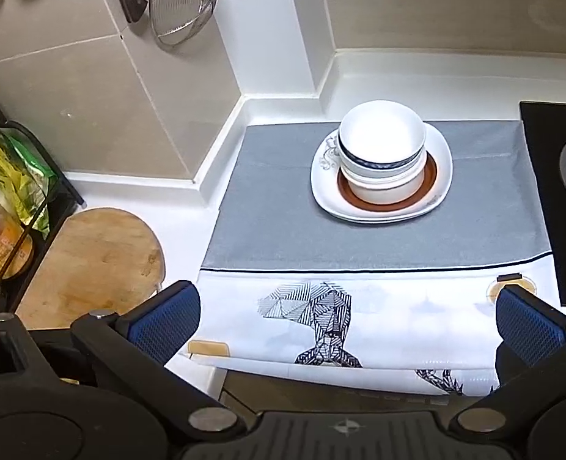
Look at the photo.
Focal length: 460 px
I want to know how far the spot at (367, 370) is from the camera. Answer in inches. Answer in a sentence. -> The depth of the spot at (367, 370) is 20 in.
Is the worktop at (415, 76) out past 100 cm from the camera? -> No.
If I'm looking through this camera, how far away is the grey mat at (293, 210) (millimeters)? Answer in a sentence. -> In this image, the depth of the grey mat at (293, 210) is roughly 711 mm.
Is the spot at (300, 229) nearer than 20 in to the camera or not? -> No.
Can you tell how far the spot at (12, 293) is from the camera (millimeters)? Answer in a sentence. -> The spot at (12, 293) is at a depth of 726 mm.
